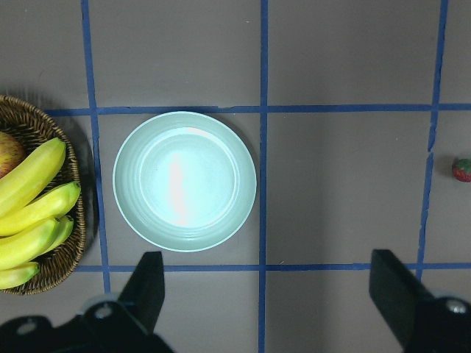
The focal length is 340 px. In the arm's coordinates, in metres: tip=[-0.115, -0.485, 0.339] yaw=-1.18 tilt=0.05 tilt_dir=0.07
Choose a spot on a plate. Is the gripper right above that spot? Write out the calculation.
Plate: pixel (185, 176)
Where the gripper would land: (251, 167)
Gap right in the picture ≈ -0.093 m
Gap up in the picture ≈ -0.014 m
Picture right, in the arm's axes = (cos(yaw), sin(yaw)) = (cos(-1.18), sin(-1.18)) = (0.381, -0.925)
Picture up, in the arm's axes = (-sin(yaw), cos(yaw)) = (0.925, 0.381)
Move = gap right * picture right + gap up * picture up = -0.093 * (0.381, -0.925) + (-0.014) * (0.925, 0.381) = (-0.048, 0.081) m
Target = tip + move = (-0.115, -0.485) + (-0.048, 0.081) = (-0.163, -0.404) m
Length of the move = sqrt((-0.048)^2 + 0.081^2) = 0.094 m
Lined up (within 0.02 m)? 0.094 >= 0.02, so no
